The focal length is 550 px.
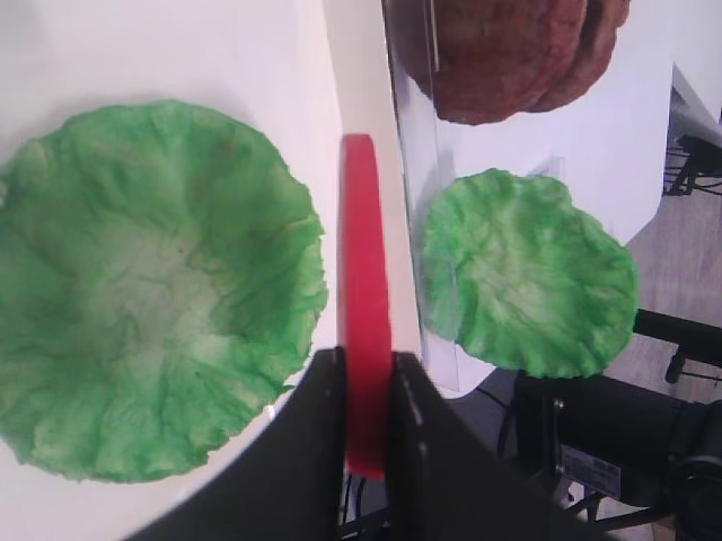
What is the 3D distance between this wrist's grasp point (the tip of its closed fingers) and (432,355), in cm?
20.1

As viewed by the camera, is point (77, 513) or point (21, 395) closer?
point (21, 395)

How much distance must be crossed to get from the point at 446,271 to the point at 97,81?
0.199 metres

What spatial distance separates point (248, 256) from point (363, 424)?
10.6 cm

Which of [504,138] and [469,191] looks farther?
[504,138]

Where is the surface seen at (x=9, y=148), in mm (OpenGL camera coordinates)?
(-97, 27, -153)

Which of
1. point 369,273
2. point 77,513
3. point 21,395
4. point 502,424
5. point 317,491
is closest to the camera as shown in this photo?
point 317,491

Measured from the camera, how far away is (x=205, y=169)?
173mm

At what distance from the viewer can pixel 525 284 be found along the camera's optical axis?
11.89 inches

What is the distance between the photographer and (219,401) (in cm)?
19.8

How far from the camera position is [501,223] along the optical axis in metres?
0.296

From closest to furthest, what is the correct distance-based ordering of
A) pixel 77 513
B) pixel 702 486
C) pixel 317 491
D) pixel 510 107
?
pixel 317 491, pixel 77 513, pixel 510 107, pixel 702 486

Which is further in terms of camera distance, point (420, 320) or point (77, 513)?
point (420, 320)

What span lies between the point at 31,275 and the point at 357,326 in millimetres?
96

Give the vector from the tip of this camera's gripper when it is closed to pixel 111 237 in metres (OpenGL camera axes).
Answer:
(-0.072, 0.030, -0.035)

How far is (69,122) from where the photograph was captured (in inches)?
5.69

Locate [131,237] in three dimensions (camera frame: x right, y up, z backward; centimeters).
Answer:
(-6.7, 0.2, -16.1)

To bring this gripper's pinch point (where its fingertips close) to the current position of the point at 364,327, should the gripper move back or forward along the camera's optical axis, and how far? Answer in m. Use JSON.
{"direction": "back", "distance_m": 0.023}

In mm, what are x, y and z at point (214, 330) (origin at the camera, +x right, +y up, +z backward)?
(-51, -29, -190)

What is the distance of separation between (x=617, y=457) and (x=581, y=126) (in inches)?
10.79

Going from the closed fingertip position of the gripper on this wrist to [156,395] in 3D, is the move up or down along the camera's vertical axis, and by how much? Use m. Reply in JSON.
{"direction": "down", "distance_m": 0.020}

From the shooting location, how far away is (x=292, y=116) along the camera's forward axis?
230 millimetres

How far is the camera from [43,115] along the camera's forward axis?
158 millimetres

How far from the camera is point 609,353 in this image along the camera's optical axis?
284 millimetres

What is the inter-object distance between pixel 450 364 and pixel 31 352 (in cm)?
22.2

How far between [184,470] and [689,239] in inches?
160.04

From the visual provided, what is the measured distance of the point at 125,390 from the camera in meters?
0.170
